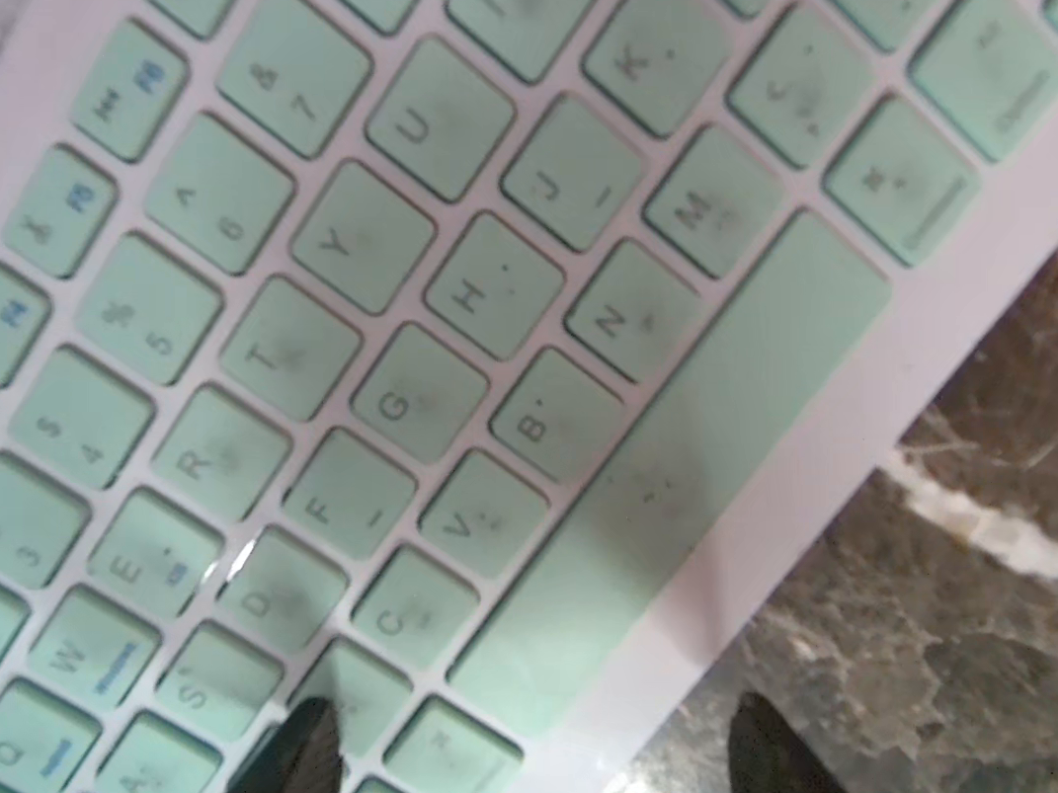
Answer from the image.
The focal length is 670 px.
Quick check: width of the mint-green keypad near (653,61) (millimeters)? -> 15
